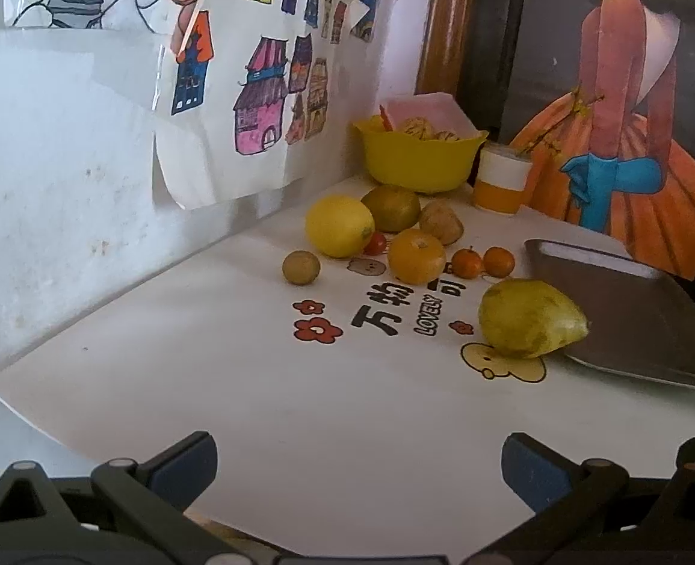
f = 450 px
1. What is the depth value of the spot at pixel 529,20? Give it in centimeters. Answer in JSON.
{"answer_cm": 82.7}
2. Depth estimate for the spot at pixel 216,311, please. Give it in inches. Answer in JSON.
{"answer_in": 11.2}
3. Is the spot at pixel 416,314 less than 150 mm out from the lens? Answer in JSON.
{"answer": false}
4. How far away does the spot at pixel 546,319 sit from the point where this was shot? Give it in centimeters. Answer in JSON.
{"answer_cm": 25.8}
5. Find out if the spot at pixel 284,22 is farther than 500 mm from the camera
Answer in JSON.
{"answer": false}
